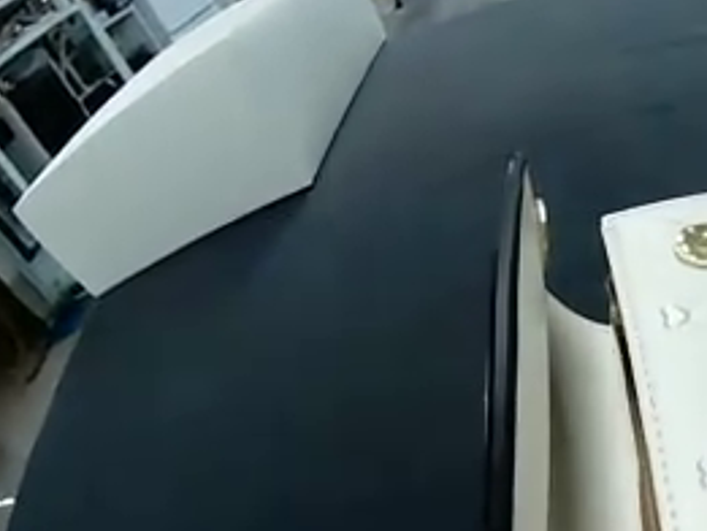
Measured from the camera, is the spot at pixel (50, 318) farther than the spot at pixel (258, 166)?
Answer:
yes
Give the depth of the spot at pixel (396, 274) relative to the camera.
Answer:
33.2 cm
What's the camera's distance to the spot at pixel (117, 117)?
Answer:
47.2 cm
Verify: the spot at pixel (356, 350) has smaller depth from the camera than the spot at pixel (361, 115).
Answer:
yes
Looking at this photo, what's the depth of the spot at pixel (120, 136)?
Answer:
48.1 cm
